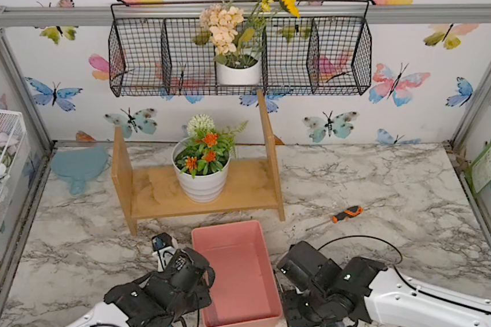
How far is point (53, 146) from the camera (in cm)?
126.0
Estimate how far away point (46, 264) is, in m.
0.99
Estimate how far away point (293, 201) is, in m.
1.11
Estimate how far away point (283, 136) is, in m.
1.25
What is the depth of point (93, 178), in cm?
113.9
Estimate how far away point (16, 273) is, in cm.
98.3
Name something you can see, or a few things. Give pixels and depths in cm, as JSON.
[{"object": "wooden desktop shelf", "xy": [148, 191], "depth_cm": 103.5}, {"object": "white pot orange flowers", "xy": [202, 158], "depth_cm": 90.1}]
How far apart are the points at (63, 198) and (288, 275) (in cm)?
68.6
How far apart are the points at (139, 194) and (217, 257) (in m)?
0.24
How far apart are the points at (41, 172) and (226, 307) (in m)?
0.69
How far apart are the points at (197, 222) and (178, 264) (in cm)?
42.1
